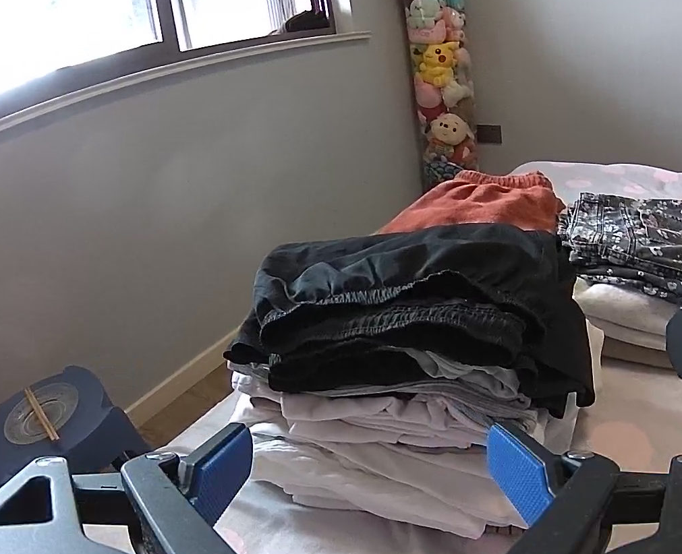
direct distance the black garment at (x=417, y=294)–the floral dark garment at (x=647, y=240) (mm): 374
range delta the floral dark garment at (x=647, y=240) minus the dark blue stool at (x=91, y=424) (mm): -124
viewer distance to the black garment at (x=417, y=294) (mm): 363
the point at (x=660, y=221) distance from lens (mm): 592
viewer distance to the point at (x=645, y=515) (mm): 75
